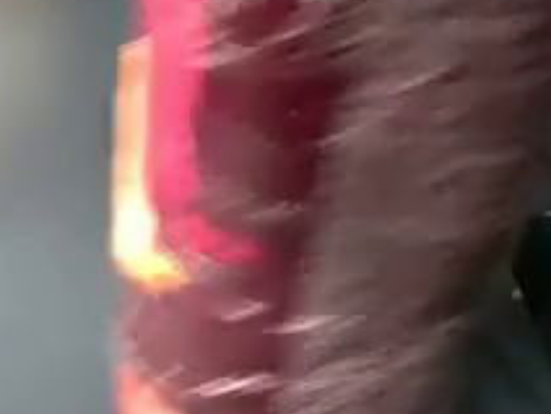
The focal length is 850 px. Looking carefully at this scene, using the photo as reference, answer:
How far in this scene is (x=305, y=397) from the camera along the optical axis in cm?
11.8

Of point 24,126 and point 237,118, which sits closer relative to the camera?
point 237,118

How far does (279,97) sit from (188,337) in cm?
4.3

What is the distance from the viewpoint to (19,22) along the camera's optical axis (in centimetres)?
33.4

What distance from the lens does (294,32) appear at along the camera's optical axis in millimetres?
82

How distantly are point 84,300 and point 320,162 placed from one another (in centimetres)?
15.3

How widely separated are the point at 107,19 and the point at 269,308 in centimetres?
25.1

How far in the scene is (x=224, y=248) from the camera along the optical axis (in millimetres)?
104

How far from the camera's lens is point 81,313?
22.7 centimetres

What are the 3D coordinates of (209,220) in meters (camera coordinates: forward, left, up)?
(0.102, 0.008, -0.002)

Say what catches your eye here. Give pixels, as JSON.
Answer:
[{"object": "small purple can", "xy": [349, 186]}]

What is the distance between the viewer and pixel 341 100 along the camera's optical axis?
8.7cm

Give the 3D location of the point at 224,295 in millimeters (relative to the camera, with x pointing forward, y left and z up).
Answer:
(108, 7, -11)

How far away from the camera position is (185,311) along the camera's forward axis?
4.49 inches

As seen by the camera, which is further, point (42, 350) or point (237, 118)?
point (42, 350)

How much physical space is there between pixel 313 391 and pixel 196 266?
2.5cm

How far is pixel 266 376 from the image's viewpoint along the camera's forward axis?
0.12m
